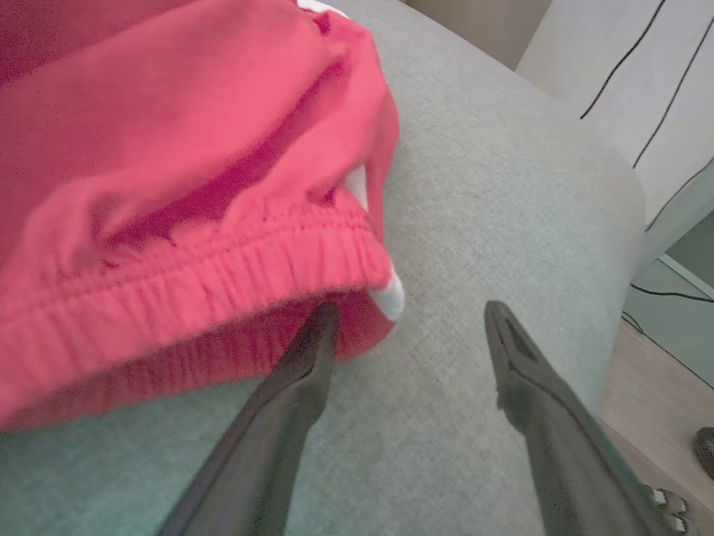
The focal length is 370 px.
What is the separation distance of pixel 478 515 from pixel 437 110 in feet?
0.84

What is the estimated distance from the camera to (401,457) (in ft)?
0.37

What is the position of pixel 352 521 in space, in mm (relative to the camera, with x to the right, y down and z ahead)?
(-1, 68, 97)

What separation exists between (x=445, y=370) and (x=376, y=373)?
0.03 meters

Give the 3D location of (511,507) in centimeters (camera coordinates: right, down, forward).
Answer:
(5.3, 8.3, 11.7)

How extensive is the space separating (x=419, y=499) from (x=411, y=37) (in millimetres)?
413

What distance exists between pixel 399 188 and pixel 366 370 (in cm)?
10.1

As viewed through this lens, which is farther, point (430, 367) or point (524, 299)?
point (524, 299)

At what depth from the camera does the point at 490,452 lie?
0.13 m

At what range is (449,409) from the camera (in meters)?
0.13

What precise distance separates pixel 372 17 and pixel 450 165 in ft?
0.80

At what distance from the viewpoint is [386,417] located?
0.12 meters

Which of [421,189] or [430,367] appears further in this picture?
[421,189]

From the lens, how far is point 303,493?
0.314 ft

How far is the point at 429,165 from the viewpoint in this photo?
8.58 inches

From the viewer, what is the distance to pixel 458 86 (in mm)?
334

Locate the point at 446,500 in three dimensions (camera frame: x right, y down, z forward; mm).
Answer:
(28, 73, 111)

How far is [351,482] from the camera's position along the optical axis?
4.04 inches

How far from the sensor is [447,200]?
0.20 m

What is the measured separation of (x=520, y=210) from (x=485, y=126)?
99 millimetres
